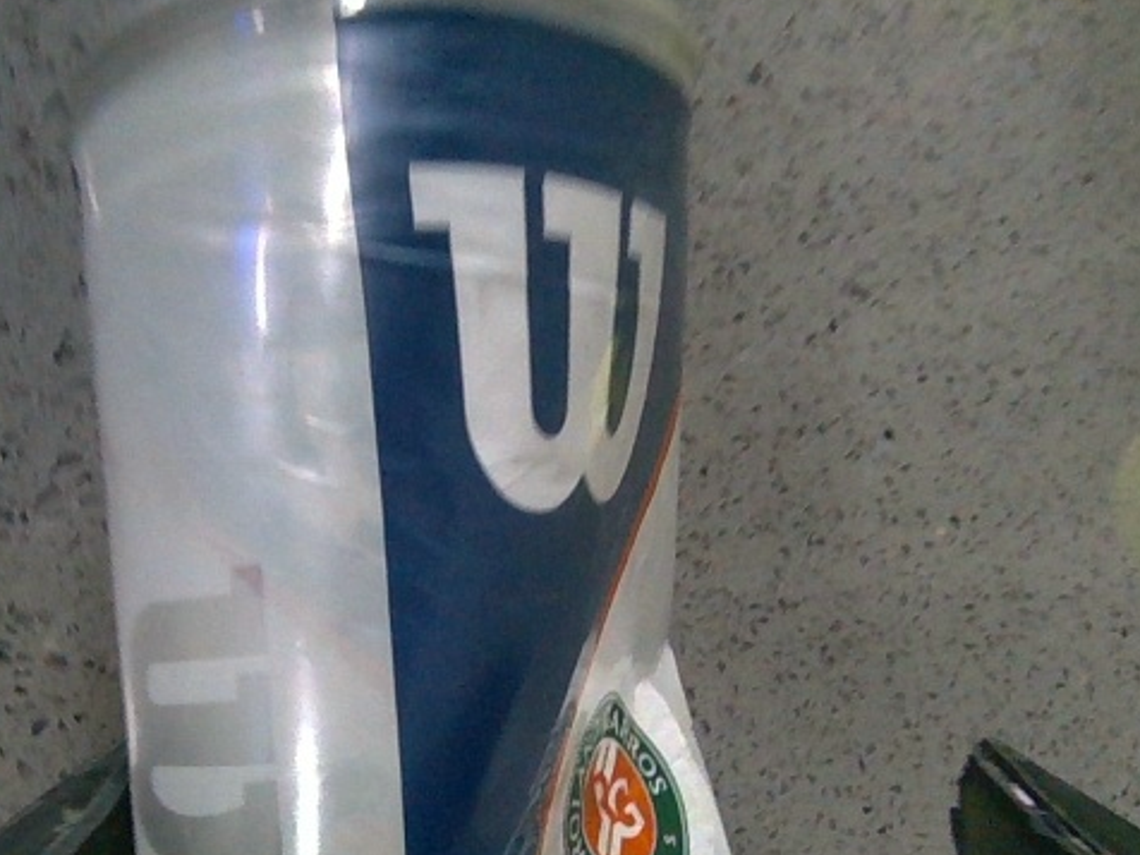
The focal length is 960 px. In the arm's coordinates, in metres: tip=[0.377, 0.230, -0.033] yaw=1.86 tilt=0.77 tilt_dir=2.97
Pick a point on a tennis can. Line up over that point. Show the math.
Tennis can: pixel (420, 564)
Spot straight below the gripper: (374, 735)
Offset right in the picture ~ -0.022 m (measured parallel to the ground, though from here the point appears right of the landing spot)
Offset up in the picture ~ 0.017 m
Picture right, in the arm's axes = (cos(yaw), sin(yaw)) = (cos(1.86), sin(1.86)) = (-0.285, 0.958)
Picture up, in the arm's axes = (-sin(yaw), cos(yaw)) = (-0.958, -0.285)
Move = offset right * picture right + offset up * picture up = -0.022 * (-0.285, 0.958) + 0.017 * (-0.958, -0.285) = (-0.010, -0.026) m
Goal = tip + move = (0.377, 0.230) + (-0.010, -0.026) = (0.367, 0.204) m
Length of the move = sqrt((-0.010)**2 + (-0.026)**2) = 0.028 m
Lined up before the move (within 0.02 m)? 0.028 >= 0.02, so no
